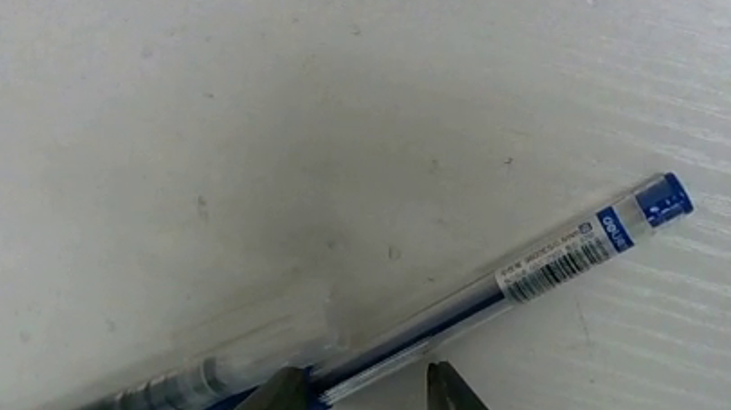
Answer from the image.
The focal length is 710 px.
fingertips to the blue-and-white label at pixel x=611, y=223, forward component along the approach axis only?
1.4 cm or so.
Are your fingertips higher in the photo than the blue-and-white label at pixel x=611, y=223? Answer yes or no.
No.
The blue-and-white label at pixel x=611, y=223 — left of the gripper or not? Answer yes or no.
No.
